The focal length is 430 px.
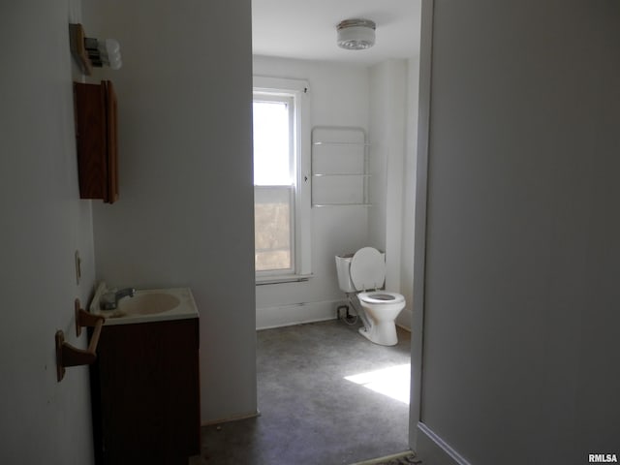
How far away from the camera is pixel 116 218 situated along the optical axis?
7.35 ft

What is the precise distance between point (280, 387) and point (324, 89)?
2.75 metres

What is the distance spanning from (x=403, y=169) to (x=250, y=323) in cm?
234

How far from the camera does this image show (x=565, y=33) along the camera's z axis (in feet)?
4.60

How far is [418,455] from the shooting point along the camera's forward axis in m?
2.17

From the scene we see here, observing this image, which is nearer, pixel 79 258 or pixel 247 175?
pixel 79 258

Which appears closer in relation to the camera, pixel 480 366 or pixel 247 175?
pixel 480 366

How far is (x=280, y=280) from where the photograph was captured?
164 inches

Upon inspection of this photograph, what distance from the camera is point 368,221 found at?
449 centimetres

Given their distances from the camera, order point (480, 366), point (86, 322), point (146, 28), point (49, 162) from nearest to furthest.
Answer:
point (49, 162), point (86, 322), point (480, 366), point (146, 28)

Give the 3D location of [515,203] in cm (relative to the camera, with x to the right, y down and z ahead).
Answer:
(76, -11, 160)

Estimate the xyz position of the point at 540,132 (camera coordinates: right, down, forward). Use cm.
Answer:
(80, -35, 150)

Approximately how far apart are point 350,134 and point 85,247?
2997 millimetres

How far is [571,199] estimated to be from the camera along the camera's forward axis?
140cm

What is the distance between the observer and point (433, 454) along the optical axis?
2.06 m

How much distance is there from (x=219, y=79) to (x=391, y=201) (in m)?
2.27

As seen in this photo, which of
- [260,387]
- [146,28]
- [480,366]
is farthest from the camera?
[260,387]

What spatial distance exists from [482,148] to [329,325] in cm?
282

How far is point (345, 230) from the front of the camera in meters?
4.43

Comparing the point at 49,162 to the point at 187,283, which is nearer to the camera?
the point at 49,162

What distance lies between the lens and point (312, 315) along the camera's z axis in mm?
4352

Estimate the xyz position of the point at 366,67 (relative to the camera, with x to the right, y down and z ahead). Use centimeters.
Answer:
(56, -164, 430)

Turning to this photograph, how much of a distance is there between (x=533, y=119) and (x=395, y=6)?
164 cm
